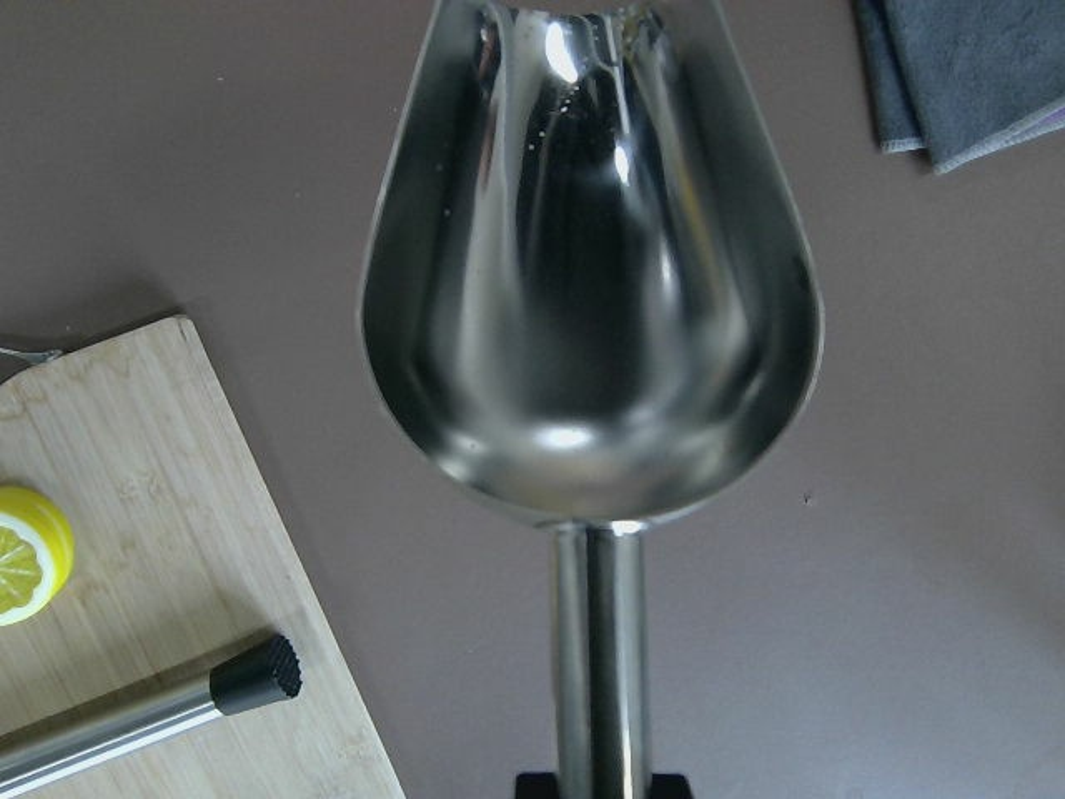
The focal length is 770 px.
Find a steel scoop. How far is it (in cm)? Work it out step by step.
Pixel: (593, 303)
Opposite edges: (385, 399), (802, 399)
Apparent span = 802 - 385 = 417 px
True span: about 8.3 cm
Distance from the camera = focal length * true span / apparent span = 770 * 8.3 / 417 = 15.3 cm
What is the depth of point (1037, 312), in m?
0.421
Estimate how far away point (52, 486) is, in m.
0.374
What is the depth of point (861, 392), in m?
0.420
